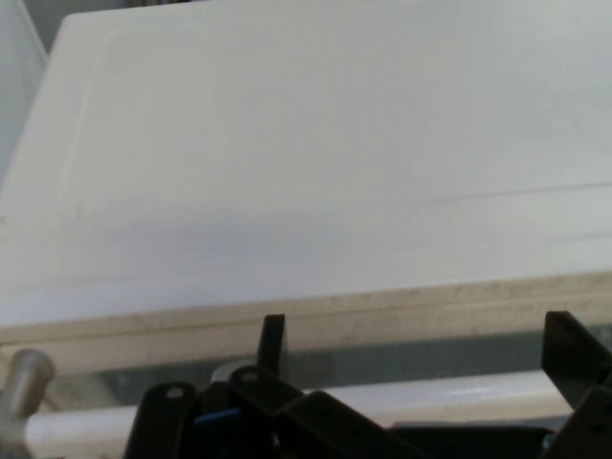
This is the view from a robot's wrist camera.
Could you estimate how far the spot at pixel [53, 398] is from the camera? Use a full sentence. -> The camera is separated from the spot at pixel [53, 398] by 314 millimeters.
Need depth of the handle bar near [458, 396] from the camera. Use a full sentence. It may not be in the frame, in which case answer "none". -> The camera is separated from the handle bar near [458, 396] by 244 millimeters.
